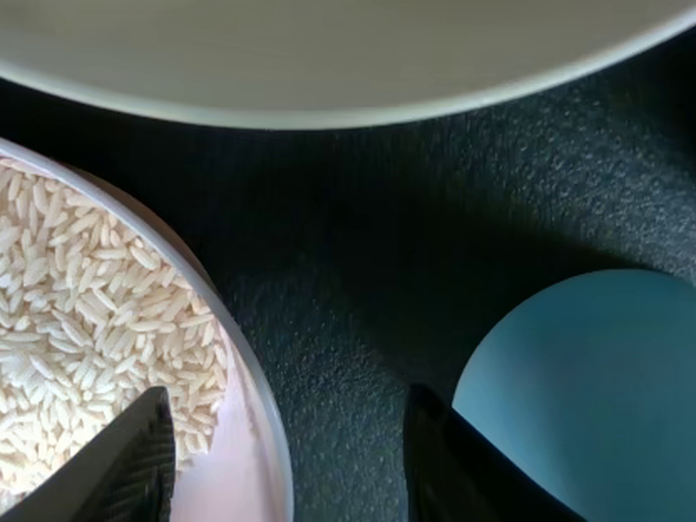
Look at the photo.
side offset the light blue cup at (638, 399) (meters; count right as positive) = 0.062
